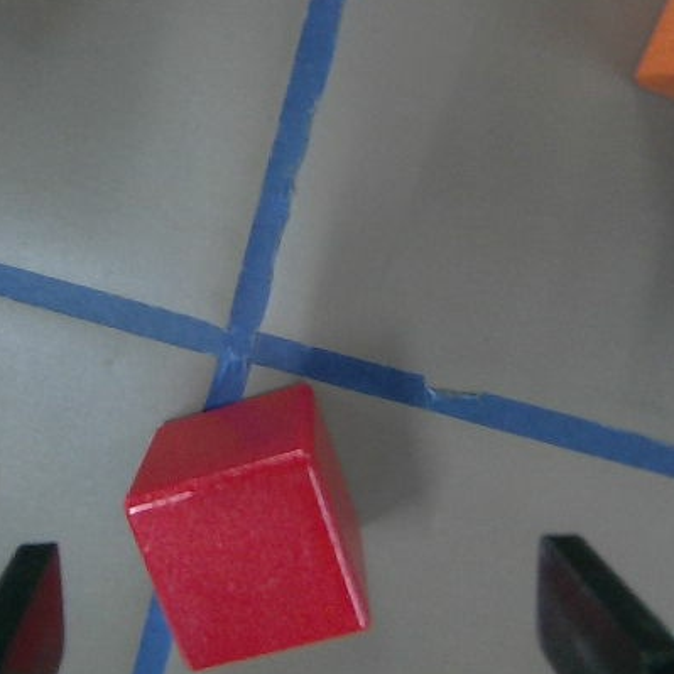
**Question:** Along the gripper's forward direction, how far do the fingertips have left to the red block in inches?
**Answer:** About 1.1 inches

**Question:** Would a move to the left bring the gripper in line with the red block?
**Answer:** Yes

